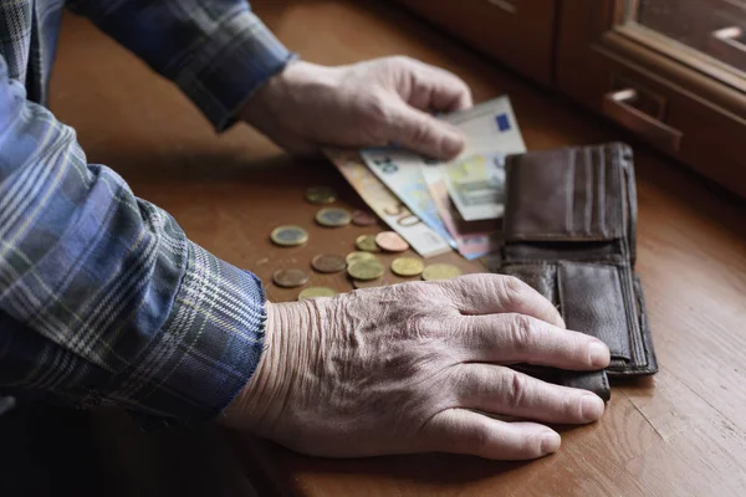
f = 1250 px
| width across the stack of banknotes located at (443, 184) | 11.1 cm. |
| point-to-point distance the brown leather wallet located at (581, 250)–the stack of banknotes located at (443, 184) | 13.1 cm. |
